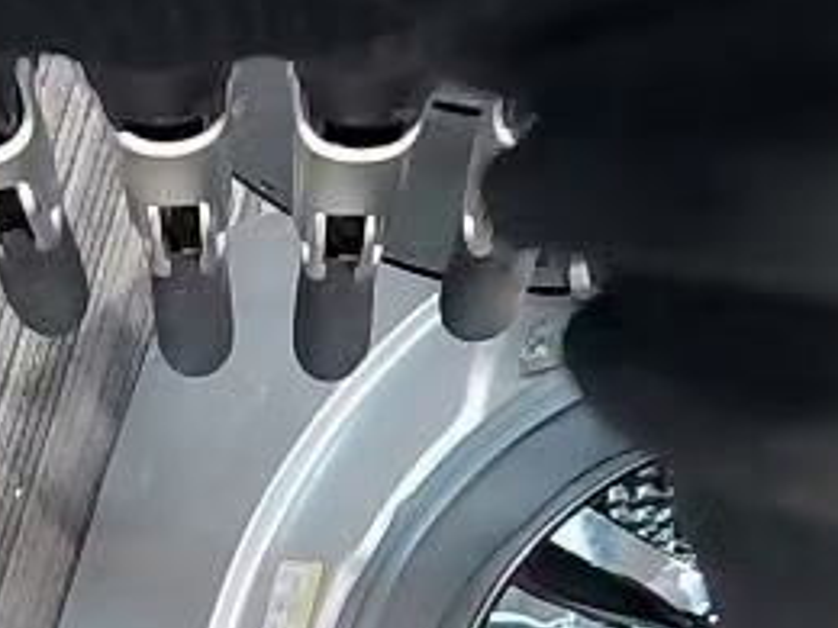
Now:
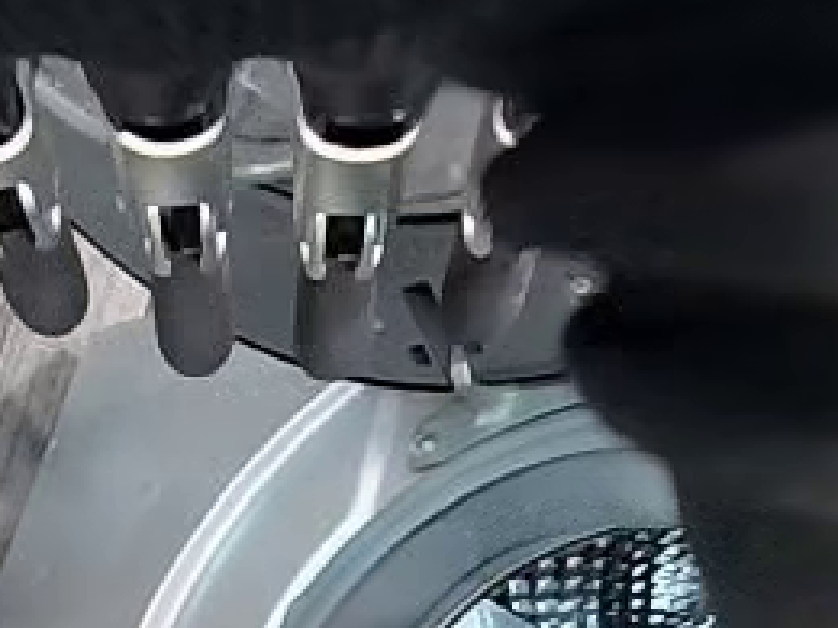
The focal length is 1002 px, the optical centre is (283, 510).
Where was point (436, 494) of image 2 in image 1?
[547, 399]
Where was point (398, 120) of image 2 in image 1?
on the gripper
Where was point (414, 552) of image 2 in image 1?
[518, 457]
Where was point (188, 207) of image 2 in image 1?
on the gripper
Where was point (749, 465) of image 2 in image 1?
on the gripper
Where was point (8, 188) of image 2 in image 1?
on the gripper
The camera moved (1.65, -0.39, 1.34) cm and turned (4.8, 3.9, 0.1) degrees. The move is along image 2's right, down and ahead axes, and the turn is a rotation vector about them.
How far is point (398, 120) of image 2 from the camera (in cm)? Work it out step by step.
In image 1: it moves with the camera, so can't triangulate
Estimated depth: about 12.6 cm
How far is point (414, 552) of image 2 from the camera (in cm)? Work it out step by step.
In image 1: (518, 457)
Lens distortion: small
Without the rotation = (518, 457) rotated by (-4.8, -3.9, -0.1) degrees = (447, 541)
Parallax in x = 447 - 414 = 33 px
Pixels from centre = 447 - 283 = 164 px
Depth = (focal length * move right - pixels from centre * move ahead) / parallax = (1002 * 1.65 - 164 * 1.34) / 33 = (1653.3 - 219.76) / 33 = 1433.54 / 33 = 43.4 cm
